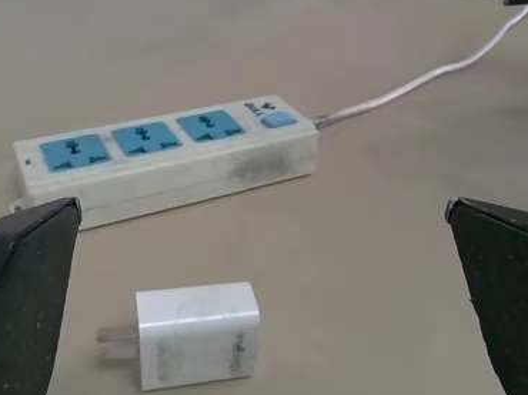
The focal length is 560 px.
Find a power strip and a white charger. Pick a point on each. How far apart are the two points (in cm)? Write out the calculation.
Power strip: pixel (127, 170), depth: about 28.7 cm
White charger: pixel (197, 334), depth: about 20.2 cm
Difference in the image plane: about 7.1 cm
Depth difference = 28.7 - 20.2 = 8.5 cm
Total distance = sqrt(difference in the image plane^2 + depth difference^2) = sqrt(7.1^2 + 8.5^2) = 11.1 cm
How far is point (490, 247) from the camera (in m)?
0.089
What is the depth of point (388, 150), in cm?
36.3
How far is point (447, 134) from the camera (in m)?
0.383
